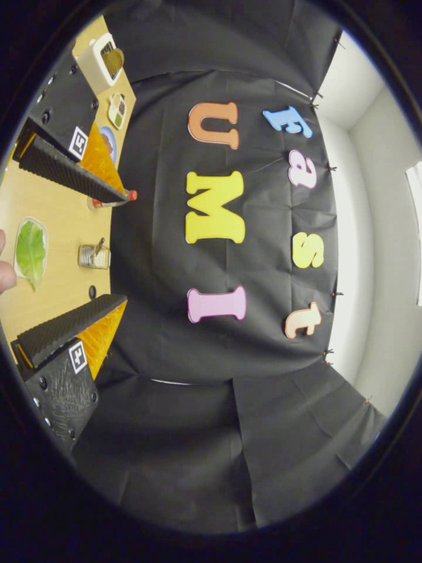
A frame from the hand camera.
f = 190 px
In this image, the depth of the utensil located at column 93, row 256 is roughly 19.6 inches.
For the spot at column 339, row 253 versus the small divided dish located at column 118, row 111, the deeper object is the spot at column 339, row 253.
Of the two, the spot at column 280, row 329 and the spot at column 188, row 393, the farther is the spot at column 280, row 329.
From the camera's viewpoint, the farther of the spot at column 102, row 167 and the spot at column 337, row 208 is the spot at column 337, row 208.
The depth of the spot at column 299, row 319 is 37.0 inches.
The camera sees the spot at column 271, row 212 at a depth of 34.1 inches.
